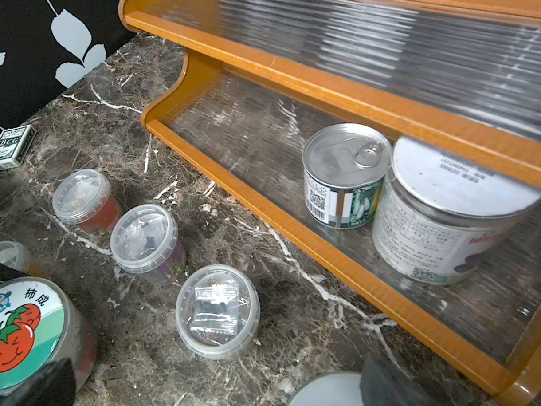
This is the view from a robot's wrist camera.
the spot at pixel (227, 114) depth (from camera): 0.460 m.
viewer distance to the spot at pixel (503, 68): 0.213 m.
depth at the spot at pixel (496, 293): 0.290 m.
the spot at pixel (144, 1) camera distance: 0.352 m.
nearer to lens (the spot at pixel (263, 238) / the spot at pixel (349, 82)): The spot at pixel (349, 82).
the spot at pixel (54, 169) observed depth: 0.450 m.
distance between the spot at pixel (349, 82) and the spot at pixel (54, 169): 0.482 m.
